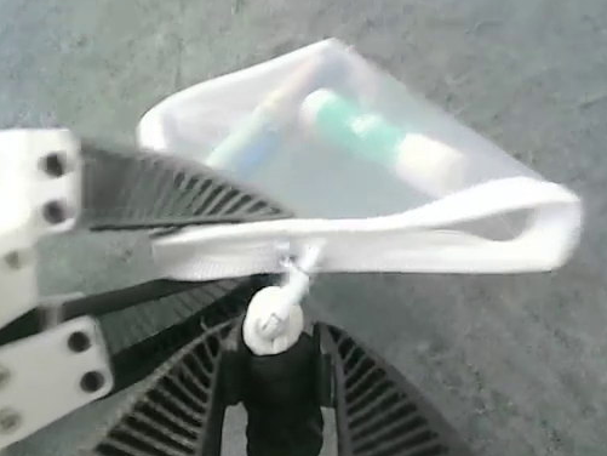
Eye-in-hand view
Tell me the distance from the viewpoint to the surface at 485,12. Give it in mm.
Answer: 363 mm
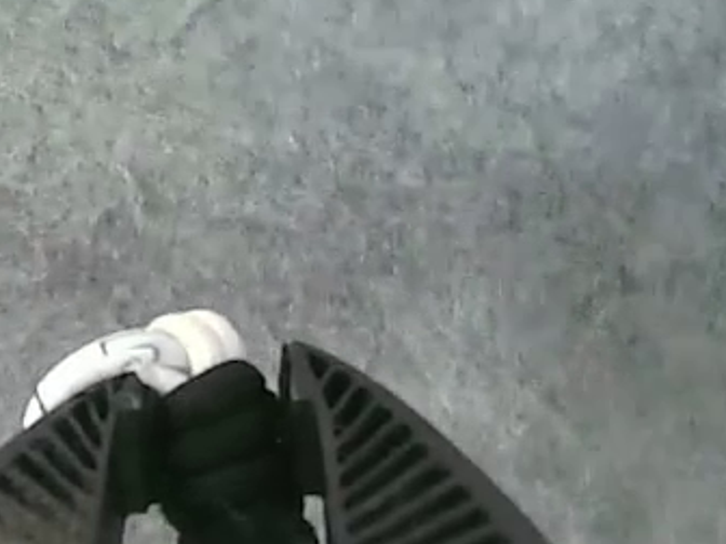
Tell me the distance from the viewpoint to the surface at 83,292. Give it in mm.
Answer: 277 mm
